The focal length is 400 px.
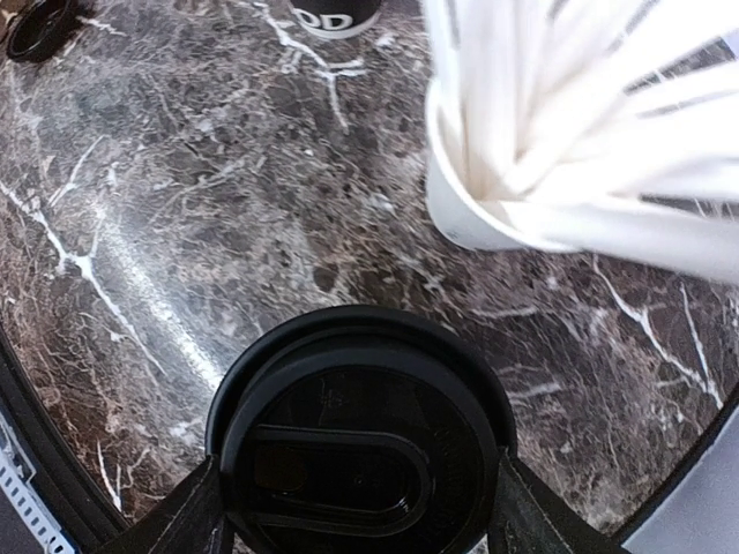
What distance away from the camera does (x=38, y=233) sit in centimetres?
24.3

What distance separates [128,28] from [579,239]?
1.187 feet

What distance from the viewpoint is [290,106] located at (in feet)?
0.79

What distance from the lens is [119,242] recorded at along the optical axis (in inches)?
9.42

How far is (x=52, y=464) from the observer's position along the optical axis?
0.23m

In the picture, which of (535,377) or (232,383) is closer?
(232,383)

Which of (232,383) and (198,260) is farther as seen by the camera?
(198,260)

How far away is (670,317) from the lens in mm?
224

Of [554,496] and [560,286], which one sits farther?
[560,286]

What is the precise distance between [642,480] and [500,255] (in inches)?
8.23

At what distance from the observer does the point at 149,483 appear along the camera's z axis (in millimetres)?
228

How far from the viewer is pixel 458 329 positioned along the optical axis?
9.01 inches

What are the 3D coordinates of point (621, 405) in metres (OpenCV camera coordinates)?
(0.181, 0.088, 0.221)

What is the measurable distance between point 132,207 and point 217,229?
7.1 cm

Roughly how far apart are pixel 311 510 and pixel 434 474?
0.106 feet

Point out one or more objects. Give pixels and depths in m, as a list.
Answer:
- lidded coffee cup [358, 450]: 0.088 m
- straw cup [497, 219]: 0.122 m

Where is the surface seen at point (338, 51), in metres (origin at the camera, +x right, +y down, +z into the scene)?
(-0.014, -0.156, 0.242)

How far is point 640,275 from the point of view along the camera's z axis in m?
0.23
